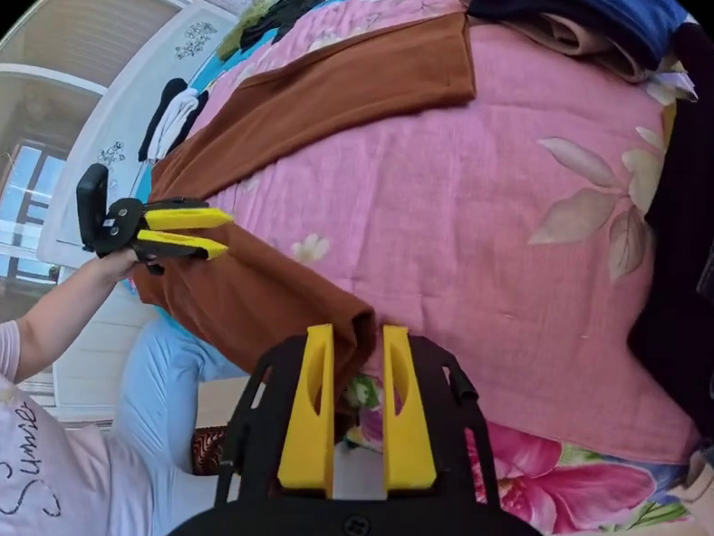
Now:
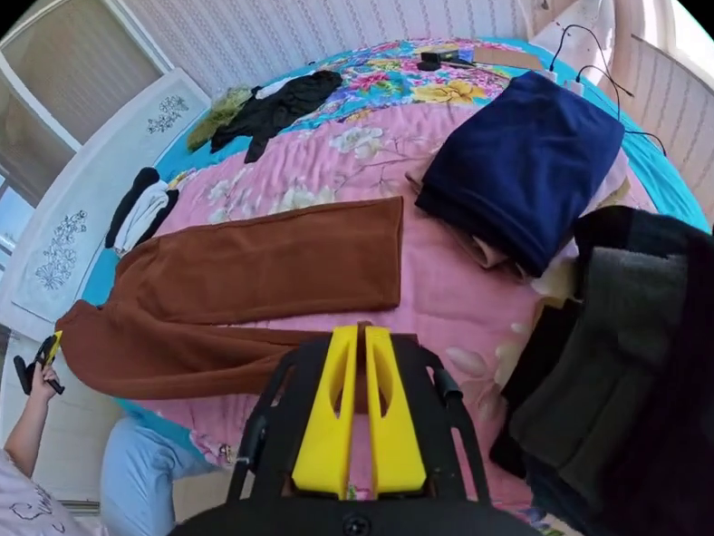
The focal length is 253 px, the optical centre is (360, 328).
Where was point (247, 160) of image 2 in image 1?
[274, 41]
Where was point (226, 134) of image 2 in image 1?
[253, 33]
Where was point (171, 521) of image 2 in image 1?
[192, 423]
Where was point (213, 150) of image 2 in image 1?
[243, 51]
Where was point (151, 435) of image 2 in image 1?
[178, 335]
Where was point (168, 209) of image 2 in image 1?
[198, 110]
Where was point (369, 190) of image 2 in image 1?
[409, 15]
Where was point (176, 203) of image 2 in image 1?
[206, 103]
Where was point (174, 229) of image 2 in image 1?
[202, 123]
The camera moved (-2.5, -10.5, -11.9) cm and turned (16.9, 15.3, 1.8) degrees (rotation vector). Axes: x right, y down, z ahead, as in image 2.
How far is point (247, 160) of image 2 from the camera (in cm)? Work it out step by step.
In image 1: (274, 41)
Lens distortion: too large to triangulate
Depth by eye ≈ 61.0 cm
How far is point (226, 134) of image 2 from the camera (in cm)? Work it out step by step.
In image 1: (253, 33)
Lens distortion: too large to triangulate
Depth by eye ≈ 73.8 cm
